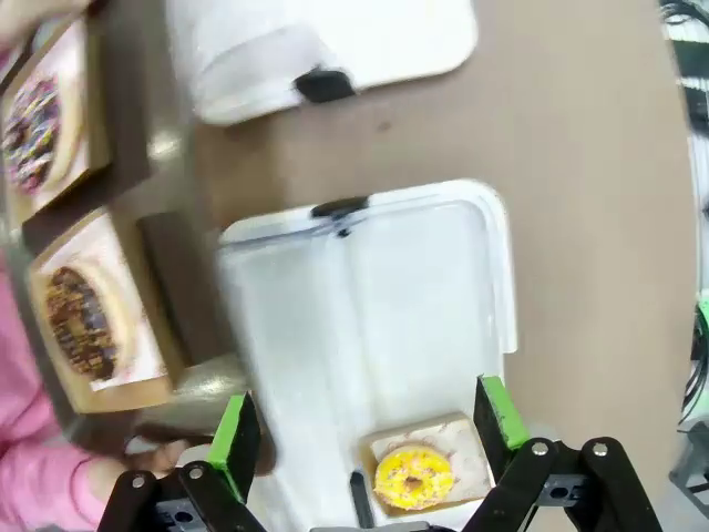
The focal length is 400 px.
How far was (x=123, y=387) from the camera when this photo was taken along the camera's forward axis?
0.769ft

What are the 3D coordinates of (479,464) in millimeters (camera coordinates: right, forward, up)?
(153, 436, -236)

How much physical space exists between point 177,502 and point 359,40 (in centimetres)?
41.1

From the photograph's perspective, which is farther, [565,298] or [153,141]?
[565,298]

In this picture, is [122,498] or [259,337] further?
[259,337]

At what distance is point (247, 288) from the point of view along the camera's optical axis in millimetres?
448

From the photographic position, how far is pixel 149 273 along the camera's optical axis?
0.224 meters

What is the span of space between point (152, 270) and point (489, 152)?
321mm

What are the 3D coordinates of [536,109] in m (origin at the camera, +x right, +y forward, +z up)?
(0.185, 0.354, 0.165)

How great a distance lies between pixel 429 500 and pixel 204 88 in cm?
55.7

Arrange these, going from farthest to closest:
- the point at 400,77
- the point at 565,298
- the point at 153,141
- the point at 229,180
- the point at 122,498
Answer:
the point at 229,180, the point at 565,298, the point at 400,77, the point at 153,141, the point at 122,498

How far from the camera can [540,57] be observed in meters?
0.340

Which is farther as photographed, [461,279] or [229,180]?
[229,180]

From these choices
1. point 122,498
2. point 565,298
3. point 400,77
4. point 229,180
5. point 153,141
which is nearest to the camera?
point 122,498

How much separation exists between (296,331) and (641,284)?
0.400 m

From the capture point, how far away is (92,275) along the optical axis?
219 millimetres

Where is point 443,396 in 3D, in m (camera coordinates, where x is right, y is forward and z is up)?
(0.101, 0.429, -0.140)

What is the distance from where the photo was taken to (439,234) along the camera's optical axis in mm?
393

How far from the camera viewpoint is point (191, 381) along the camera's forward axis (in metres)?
0.236

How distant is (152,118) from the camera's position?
208 millimetres

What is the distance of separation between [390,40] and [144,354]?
0.357 m

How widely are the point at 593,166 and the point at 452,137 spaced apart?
6.03 inches

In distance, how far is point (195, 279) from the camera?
22.2 cm
